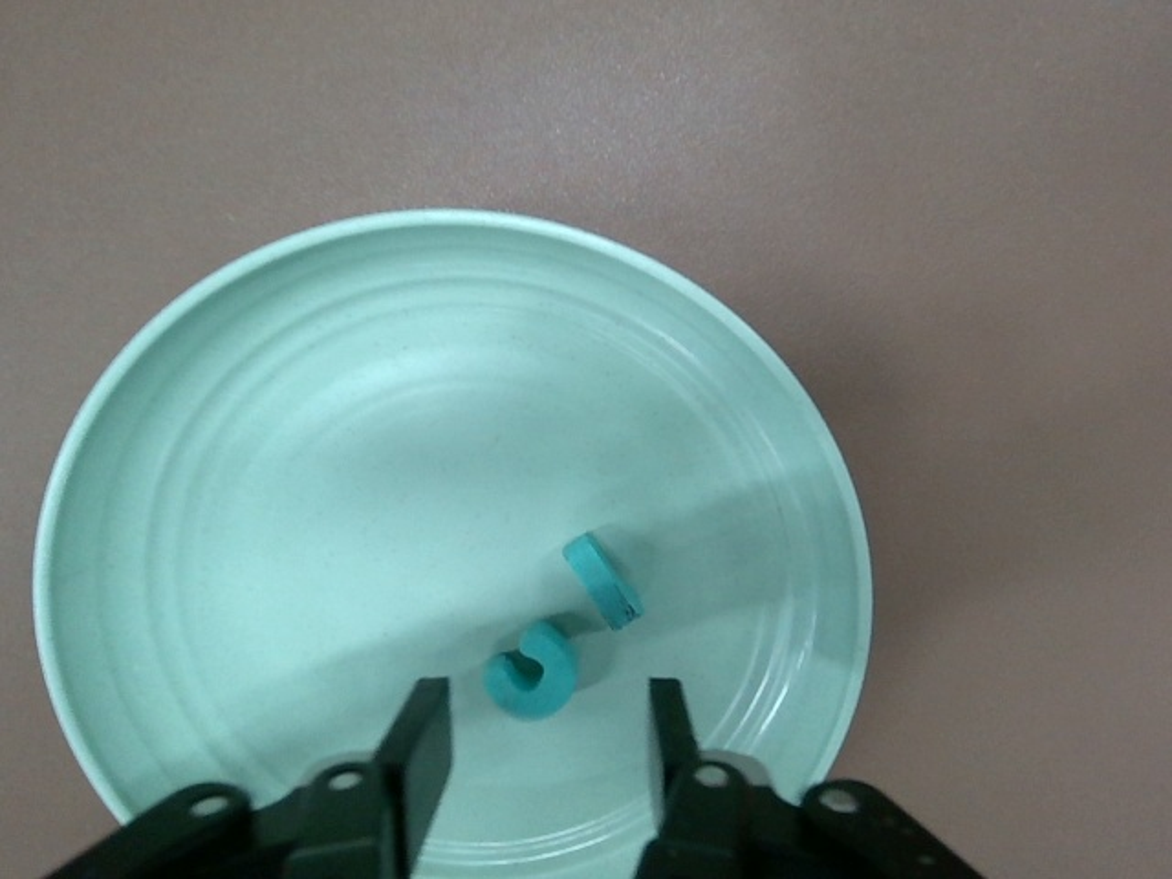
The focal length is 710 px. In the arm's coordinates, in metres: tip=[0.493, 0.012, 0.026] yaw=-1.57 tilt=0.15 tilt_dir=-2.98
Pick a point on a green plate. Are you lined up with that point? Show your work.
Green plate: at (326, 477)
Going straight down, the gripper lands at: (549, 667)
Offset right in the picture: about -0.055 m
Offset up in the picture: about 0.050 m
Picture right, in the arm's axes = (cos(yaw), sin(yaw)) = (cos(-1.57), sin(-1.57)) = (0.001, -1.000)
Picture up, in the arm's axes = (-sin(yaw), cos(yaw)) = (1.000, 0.001)
Move = offset right * picture right + offset up * picture up = -0.055 * (0.001, -1.000) + 0.050 * (1.000, 0.001) = (0.050, 0.055) m
Goal = tip + move = (0.493, 0.012) + (0.050, 0.055) = (0.543, 0.067) m
Distance to move = sqrt(0.050^2 + 0.055^2) = 0.074 m
Lined up (within 0.02 m)? 0.074 >= 0.02, so no
